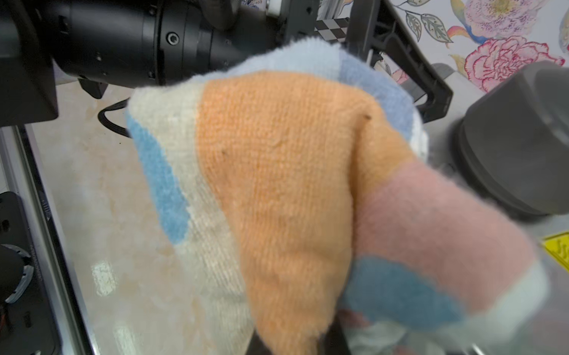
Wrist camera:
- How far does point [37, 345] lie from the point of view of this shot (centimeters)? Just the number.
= 28.5
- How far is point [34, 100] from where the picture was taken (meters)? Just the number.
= 0.101
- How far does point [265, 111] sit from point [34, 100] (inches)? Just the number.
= 4.0
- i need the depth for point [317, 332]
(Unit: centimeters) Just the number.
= 6.4
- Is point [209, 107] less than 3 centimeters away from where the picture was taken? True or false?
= False.
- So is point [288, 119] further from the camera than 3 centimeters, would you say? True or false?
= True.
